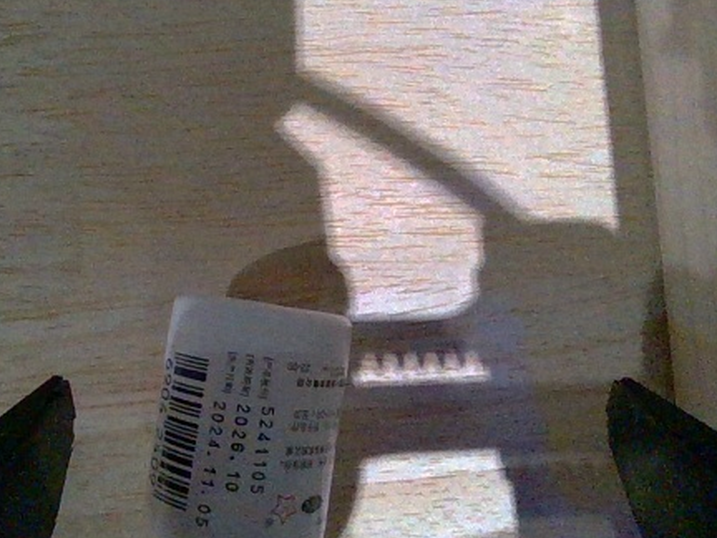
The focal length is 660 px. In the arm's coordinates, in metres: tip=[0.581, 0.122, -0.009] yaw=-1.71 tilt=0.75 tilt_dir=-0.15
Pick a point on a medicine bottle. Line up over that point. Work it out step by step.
Medicine bottle: pixel (246, 430)
Going straight down, the gripper lands at: (336, 403)
Error right in the picture ≈ -0.014 m
Error up in the picture ≈ -0.004 m
Picture right, in the arm's axes = (cos(yaw), sin(yaw)) = (cos(-1.71), sin(-1.71)) = (-0.139, -0.990)
Picture up, in the arm's axes = (-sin(yaw), cos(yaw)) = (0.990, -0.139)
Move = error right × picture right + error up × picture up = -0.014 × (-0.139, -0.990) + (-0.004) × (0.990, -0.139) = (-0.002, 0.014) m
Target = tip + move = (0.581, 0.122) + (-0.002, 0.014) = (0.579, 0.136) m
Distance to move = √((-0.002)² + 0.014²) = 0.014 m
Lined up before the move (within 0.02 m)? 0.014 < 0.02, so yes
